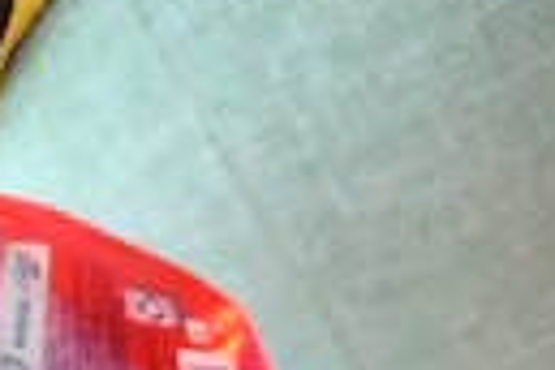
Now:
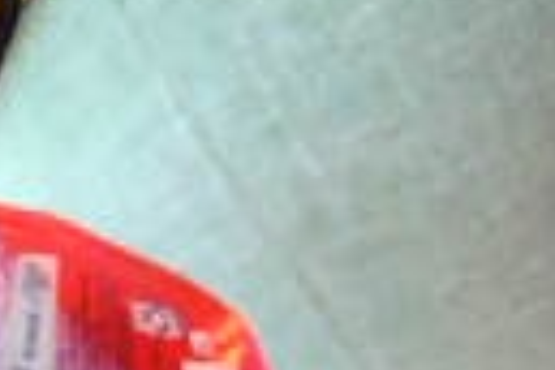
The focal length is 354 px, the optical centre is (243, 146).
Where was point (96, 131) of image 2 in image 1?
[115, 153]
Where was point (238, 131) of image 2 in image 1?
[269, 165]
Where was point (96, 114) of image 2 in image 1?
[116, 136]
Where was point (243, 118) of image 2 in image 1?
[275, 152]
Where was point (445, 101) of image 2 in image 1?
[480, 144]
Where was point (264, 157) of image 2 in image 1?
[295, 192]
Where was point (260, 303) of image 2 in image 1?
[278, 335]
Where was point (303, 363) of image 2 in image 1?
out of view
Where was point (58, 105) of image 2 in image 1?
[74, 123]
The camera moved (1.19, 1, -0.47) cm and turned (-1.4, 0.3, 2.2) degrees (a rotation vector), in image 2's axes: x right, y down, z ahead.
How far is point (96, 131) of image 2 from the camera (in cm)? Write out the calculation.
In image 1: (115, 153)
Lens distortion: too large to triangulate
Depth ≈ 17.6 cm
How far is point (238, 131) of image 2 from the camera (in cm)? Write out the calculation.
In image 1: (269, 165)
Lens distortion: small
With the camera's turn undone = (269, 165) rotated by (1.4, -0.3, -2.2) degrees = (268, 155)
Shift in x = 268 − 238 = 30 px
Pixels from centre = 268 − 243 = 25 px
Depth = (focal length × move right − pixels from centre × move ahead) / shift = (354 × 1.19 − 25 × (-0.47)) / 30 = (421.26 − (-11.75)) / 30 = 433.01 / 30 = 14.4 cm
